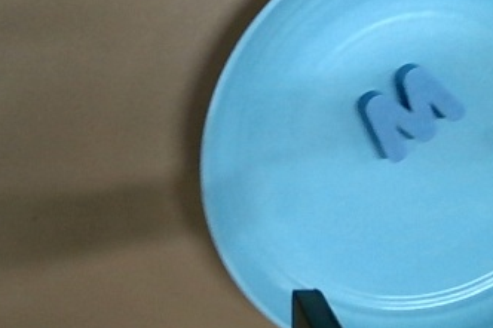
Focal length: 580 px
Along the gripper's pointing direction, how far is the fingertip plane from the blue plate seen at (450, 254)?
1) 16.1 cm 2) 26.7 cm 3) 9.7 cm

3) 9.7 cm

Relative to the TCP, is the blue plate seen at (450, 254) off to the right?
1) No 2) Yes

2) Yes

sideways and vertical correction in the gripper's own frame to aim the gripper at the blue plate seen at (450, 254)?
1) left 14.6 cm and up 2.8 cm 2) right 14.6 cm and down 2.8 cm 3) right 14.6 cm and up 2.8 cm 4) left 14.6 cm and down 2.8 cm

2) right 14.6 cm and down 2.8 cm

